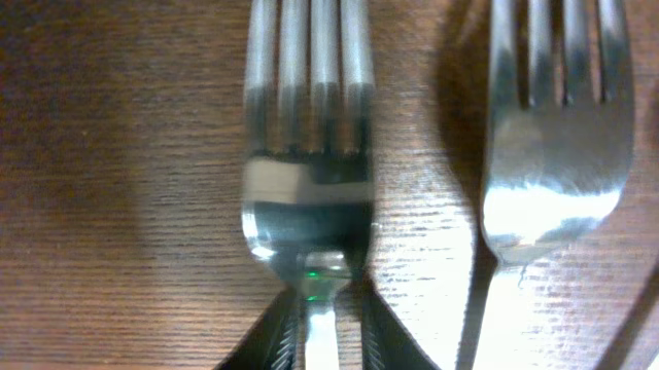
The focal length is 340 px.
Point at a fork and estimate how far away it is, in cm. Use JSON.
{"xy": [559, 145], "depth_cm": 6.5}
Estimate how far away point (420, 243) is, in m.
0.087
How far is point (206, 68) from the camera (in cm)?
7.1
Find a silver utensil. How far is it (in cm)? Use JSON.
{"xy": [307, 188], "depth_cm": 7.7}
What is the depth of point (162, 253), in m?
0.090
